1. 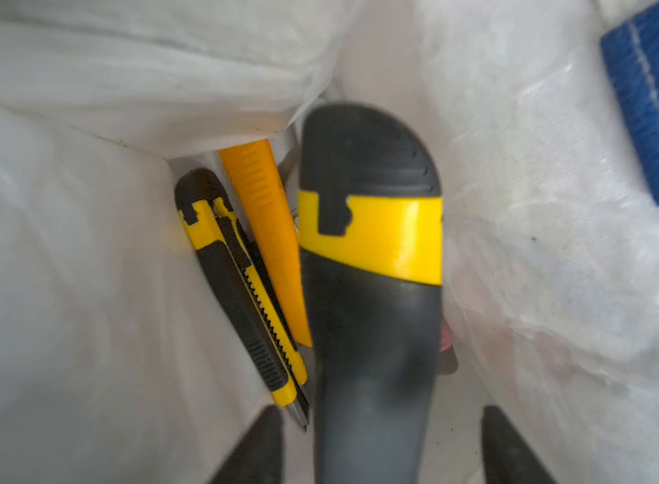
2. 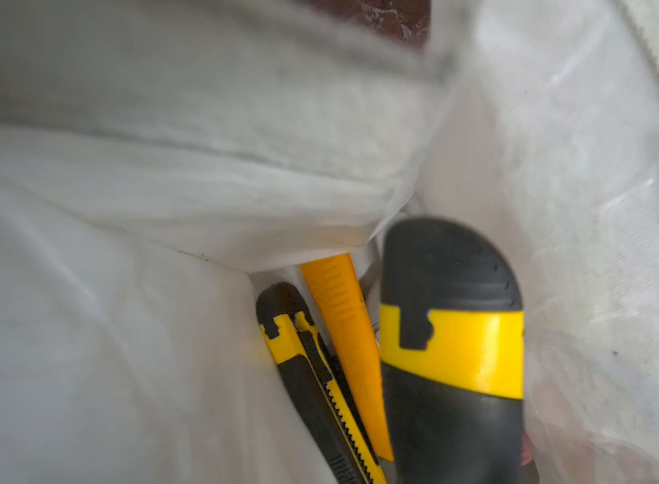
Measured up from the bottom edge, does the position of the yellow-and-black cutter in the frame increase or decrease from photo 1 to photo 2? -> decrease
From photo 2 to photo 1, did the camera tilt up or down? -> down
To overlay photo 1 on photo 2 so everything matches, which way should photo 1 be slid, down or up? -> down
